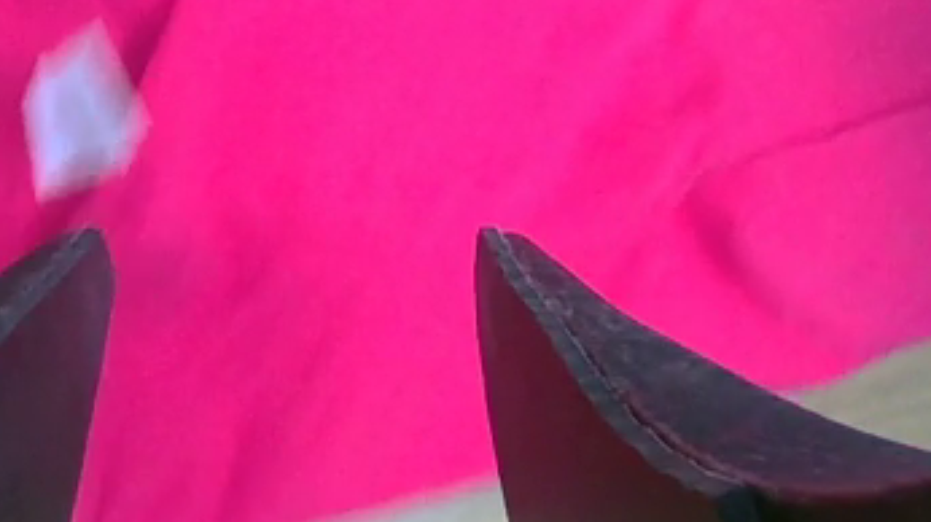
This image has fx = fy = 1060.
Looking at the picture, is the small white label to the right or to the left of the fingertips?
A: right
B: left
B
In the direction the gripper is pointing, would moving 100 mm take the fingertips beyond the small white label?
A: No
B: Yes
B
